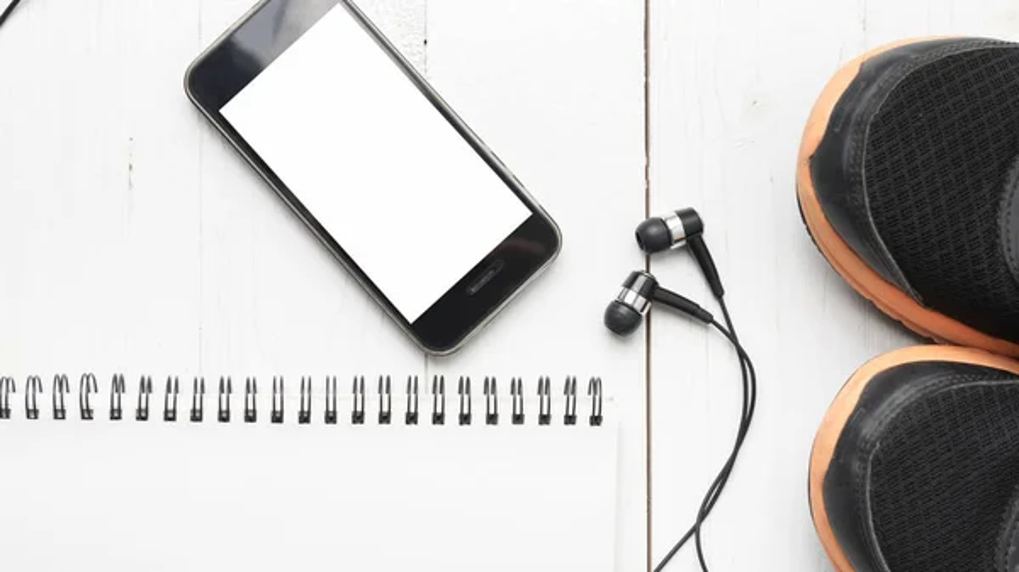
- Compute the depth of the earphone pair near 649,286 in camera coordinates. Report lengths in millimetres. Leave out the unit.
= 583
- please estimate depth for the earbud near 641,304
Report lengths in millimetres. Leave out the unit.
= 583
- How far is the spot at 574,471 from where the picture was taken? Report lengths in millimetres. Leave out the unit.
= 577
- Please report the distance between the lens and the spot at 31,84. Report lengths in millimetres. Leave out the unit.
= 596
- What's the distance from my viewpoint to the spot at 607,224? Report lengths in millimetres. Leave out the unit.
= 596
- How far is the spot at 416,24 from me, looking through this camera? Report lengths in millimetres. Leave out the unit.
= 597
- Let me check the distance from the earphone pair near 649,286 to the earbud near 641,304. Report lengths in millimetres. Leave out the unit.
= 7
